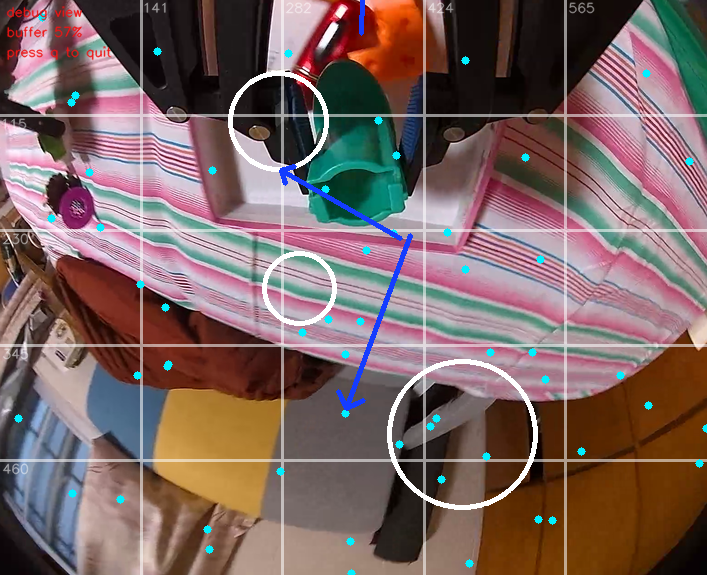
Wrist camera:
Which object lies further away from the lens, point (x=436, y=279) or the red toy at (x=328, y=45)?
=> point (x=436, y=279)
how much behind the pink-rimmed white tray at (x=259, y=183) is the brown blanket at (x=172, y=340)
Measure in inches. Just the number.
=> 6.8
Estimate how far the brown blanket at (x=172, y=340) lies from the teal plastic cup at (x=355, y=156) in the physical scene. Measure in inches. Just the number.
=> 16.7
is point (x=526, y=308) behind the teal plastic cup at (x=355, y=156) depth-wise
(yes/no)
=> Yes
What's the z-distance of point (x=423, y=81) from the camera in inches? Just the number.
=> 2.3
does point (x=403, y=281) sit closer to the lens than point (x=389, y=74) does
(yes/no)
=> No
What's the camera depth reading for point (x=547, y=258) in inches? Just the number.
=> 8.2
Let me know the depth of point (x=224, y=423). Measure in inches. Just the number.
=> 28.4
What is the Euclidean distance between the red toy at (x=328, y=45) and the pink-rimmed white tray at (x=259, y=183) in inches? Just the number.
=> 4.7
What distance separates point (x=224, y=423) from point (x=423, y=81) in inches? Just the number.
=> 35.9
